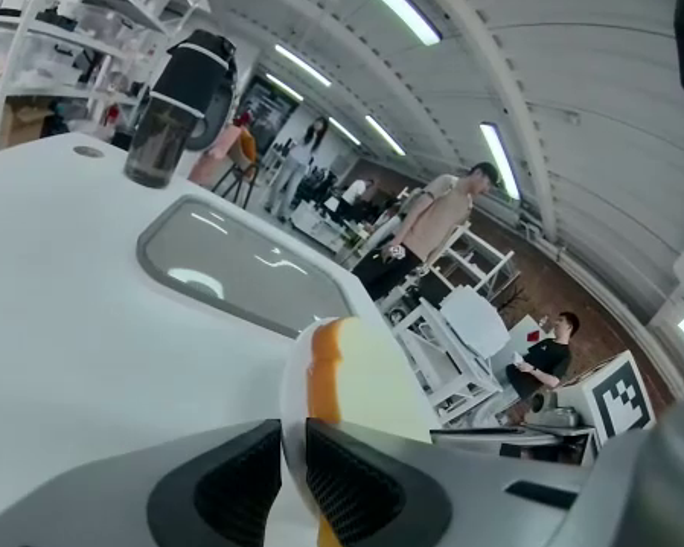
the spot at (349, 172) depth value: 5.78 metres.
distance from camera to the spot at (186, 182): 0.40 metres.
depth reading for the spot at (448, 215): 1.83 metres.
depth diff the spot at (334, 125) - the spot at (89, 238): 5.08 metres.
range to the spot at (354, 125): 5.42 metres.
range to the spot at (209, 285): 0.23 metres.
